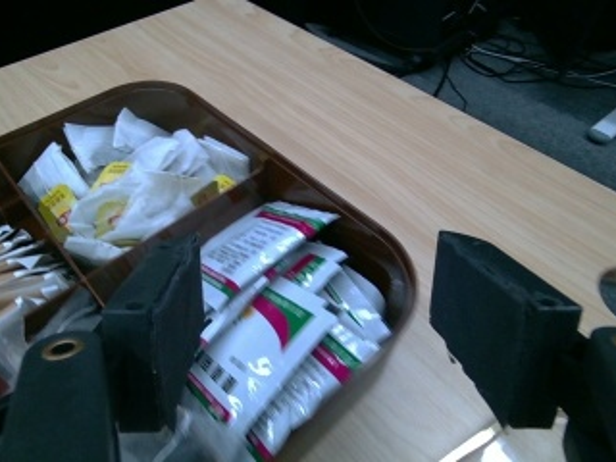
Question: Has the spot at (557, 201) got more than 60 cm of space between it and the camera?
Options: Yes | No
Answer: No

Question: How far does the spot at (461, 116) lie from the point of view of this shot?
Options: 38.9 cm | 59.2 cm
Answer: 38.9 cm

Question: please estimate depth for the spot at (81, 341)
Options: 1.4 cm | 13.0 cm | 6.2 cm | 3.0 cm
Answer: 6.2 cm

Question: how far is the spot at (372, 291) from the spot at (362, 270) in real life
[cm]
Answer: 1.9 cm

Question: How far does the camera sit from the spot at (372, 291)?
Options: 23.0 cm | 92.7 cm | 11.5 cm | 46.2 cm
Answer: 23.0 cm

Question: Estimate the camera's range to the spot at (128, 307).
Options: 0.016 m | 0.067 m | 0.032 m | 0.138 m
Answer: 0.067 m

